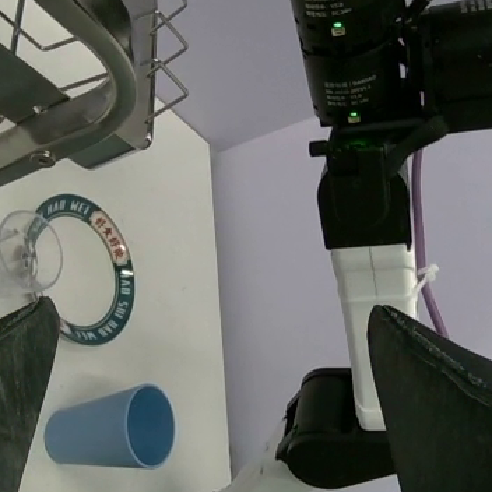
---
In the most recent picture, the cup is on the left.
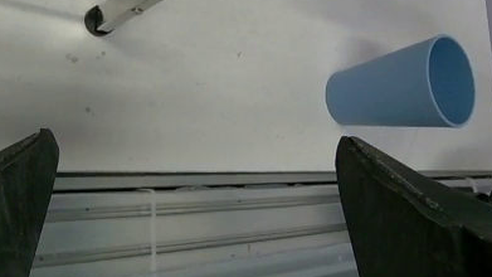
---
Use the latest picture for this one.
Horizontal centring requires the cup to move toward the left.
